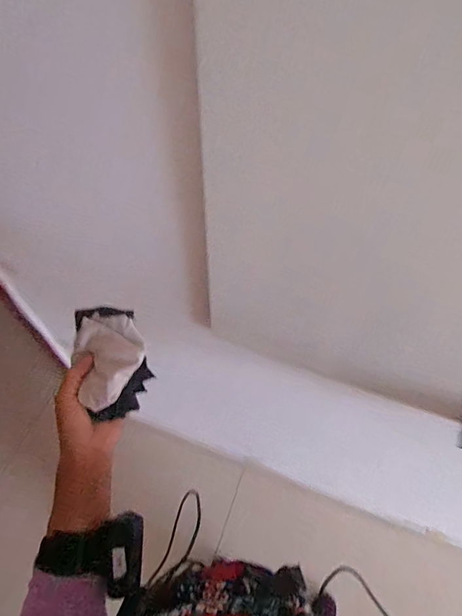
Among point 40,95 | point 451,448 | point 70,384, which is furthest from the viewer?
point 40,95

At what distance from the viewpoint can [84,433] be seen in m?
0.416

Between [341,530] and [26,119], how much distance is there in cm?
86.1

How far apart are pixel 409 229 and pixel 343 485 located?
0.687m

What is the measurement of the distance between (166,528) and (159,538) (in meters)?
0.019

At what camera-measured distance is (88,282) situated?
0.832 m

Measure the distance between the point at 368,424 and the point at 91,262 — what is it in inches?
24.41

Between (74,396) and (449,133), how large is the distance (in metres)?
1.031

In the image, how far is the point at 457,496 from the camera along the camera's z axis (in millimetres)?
561

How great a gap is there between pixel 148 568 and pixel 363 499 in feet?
1.289

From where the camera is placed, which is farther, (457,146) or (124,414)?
(457,146)

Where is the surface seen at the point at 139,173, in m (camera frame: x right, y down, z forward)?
(-0.180, -0.264, 0.771)

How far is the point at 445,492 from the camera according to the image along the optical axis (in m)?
0.577

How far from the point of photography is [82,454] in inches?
16.16

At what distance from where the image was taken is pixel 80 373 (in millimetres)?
433

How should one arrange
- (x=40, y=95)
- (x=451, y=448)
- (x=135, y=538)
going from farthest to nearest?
(x=40, y=95) > (x=451, y=448) > (x=135, y=538)

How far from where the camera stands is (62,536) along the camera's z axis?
38.5 cm

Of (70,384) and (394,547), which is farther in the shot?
(394,547)

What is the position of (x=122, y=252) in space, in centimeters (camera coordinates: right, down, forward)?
(-22.3, -11.3, 80.5)

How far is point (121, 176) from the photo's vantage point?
0.751 m

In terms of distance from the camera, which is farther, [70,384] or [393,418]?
[393,418]

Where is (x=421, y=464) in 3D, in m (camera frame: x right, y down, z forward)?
(0.299, 0.246, 0.617)

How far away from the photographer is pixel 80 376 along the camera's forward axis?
0.432 m
